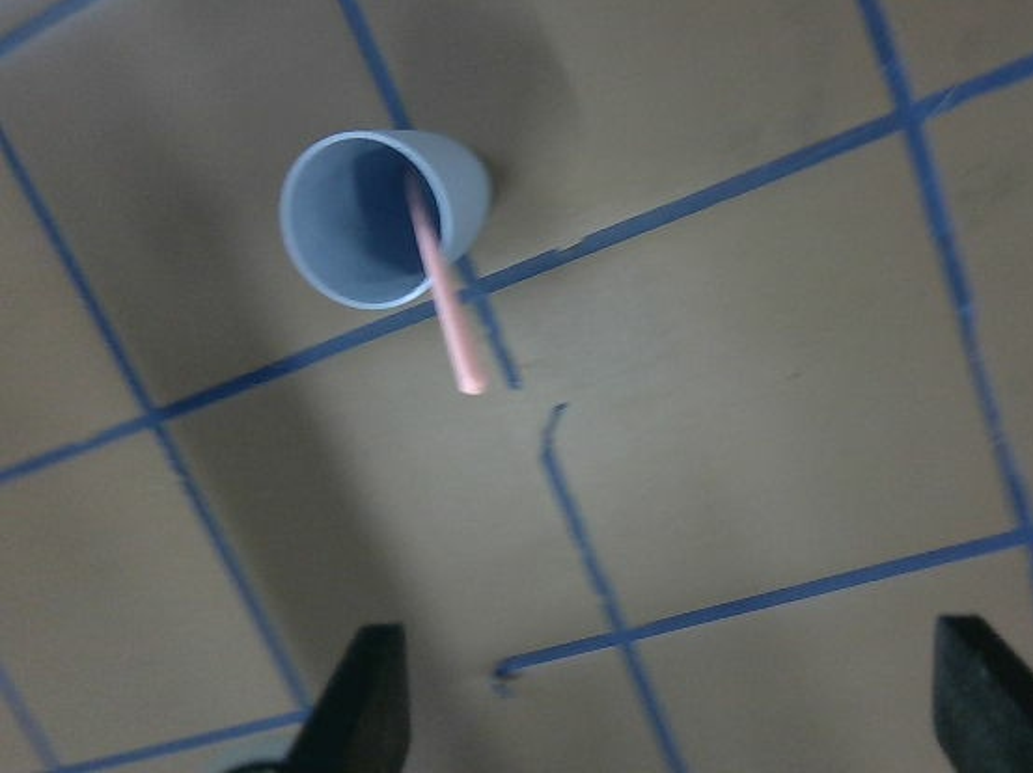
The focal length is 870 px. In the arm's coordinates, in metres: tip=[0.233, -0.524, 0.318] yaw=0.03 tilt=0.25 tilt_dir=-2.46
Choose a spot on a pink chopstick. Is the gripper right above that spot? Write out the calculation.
Pink chopstick: pixel (454, 325)
Where the gripper would land: (745, 277)
Offset right in the picture ≈ -0.109 m
Offset up in the picture ≈ 0.007 m, after correcting for the viewing angle (in raw pixels, the point is below the landing spot)
Picture right, in the arm's axes = (cos(yaw), sin(yaw)) = (cos(0.03), sin(0.03)) = (1.000, 0.030)
Picture up, in the arm's axes = (-sin(yaw), cos(yaw)) = (-0.030, 1.000)
Move = offset right * picture right + offset up * picture up = -0.109 * (1.000, 0.030) + 0.007 * (-0.030, 1.000) = (-0.109, 0.004) m
New position = tip + move = (0.233, -0.524) + (-0.109, 0.004) = (0.124, -0.520) m
Length of the move = sqrt((-0.109)^2 + 0.004^2) = 0.109 m
Lined up (within 0.02 m)? 0.109 >= 0.02, so no
